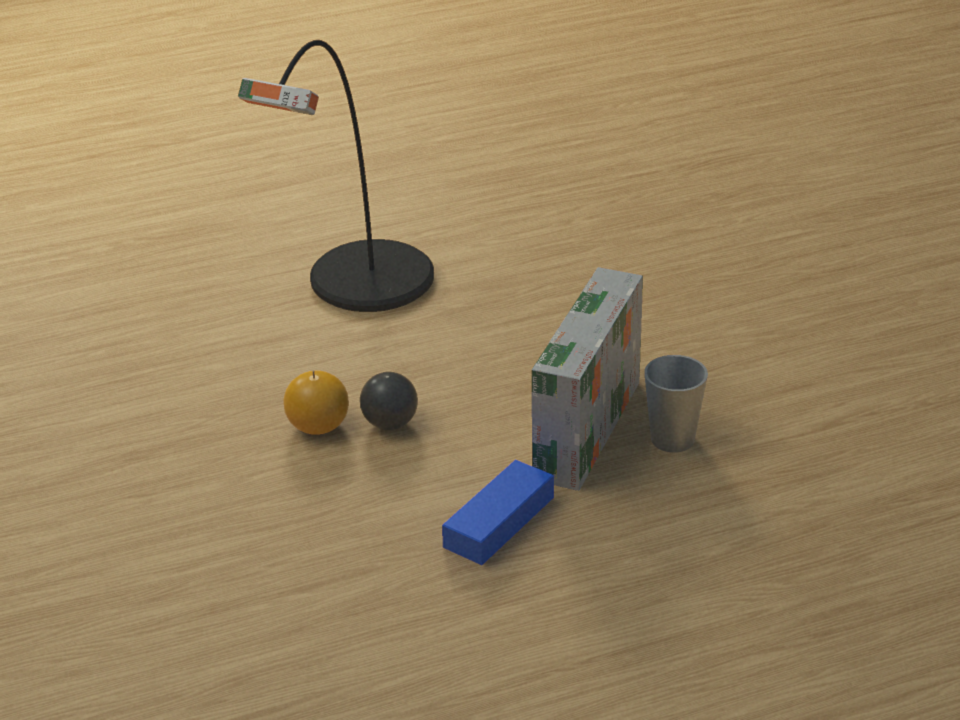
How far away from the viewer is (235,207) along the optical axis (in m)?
2.63

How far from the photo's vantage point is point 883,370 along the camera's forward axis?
7.393 feet

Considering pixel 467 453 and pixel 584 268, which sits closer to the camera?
pixel 467 453

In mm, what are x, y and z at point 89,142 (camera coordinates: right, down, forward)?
(-605, -337, 2802)

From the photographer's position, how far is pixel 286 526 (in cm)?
203.1

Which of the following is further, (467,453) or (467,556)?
(467,453)

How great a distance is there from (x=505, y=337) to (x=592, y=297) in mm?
242

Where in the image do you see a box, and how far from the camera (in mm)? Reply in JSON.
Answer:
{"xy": [586, 376], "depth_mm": 2002}

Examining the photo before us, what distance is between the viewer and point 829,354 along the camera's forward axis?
2.29 metres

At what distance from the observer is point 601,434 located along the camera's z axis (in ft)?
6.94

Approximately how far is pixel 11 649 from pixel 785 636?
80.2cm

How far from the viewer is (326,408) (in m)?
2.13

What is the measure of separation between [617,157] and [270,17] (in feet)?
2.58

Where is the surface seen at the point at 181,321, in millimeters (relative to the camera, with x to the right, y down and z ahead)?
(-393, -51, 2381)

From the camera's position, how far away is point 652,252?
2.50 m

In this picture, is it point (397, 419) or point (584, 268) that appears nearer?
point (397, 419)

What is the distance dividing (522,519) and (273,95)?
1.857ft

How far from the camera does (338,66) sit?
87.43 inches

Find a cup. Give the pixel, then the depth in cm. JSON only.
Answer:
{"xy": [674, 400], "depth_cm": 207.2}
